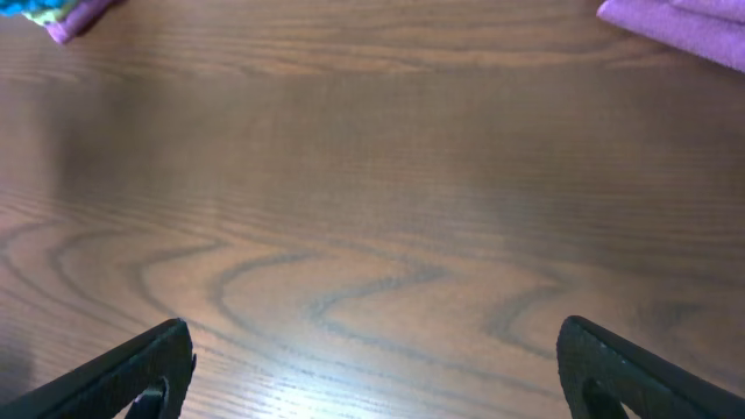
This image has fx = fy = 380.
The side offset from the fingertips to the cloth at (704, 35) works out to 23.6cm to the right.
The distance from the camera to the cloth at (704, 35) is 26.5cm.
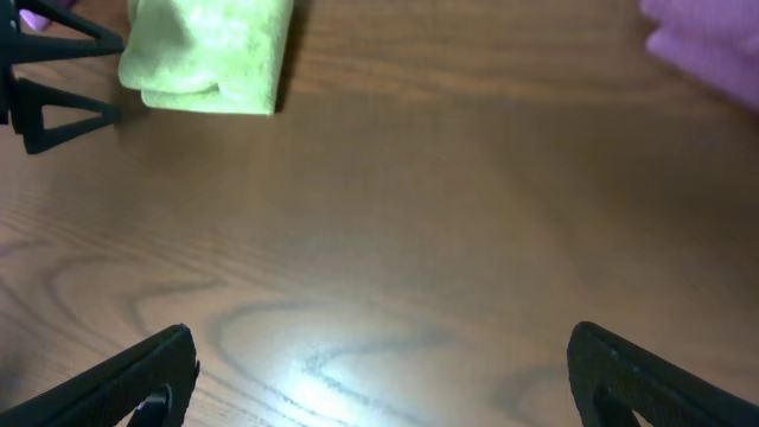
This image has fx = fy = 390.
The side offset from the fingertips to the cloth at (202, 58) works out to 15.3cm to the left.
The distance from the camera to the cloth at (202, 58) is 33.1cm.
